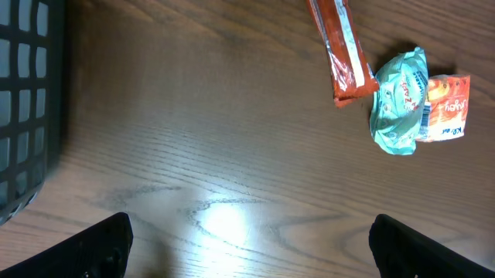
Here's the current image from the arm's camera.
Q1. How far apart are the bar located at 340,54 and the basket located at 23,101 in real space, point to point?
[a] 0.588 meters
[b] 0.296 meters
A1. [b]

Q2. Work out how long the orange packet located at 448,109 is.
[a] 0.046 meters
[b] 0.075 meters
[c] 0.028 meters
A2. [b]

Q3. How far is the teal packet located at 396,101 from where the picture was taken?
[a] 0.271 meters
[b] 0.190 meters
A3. [a]

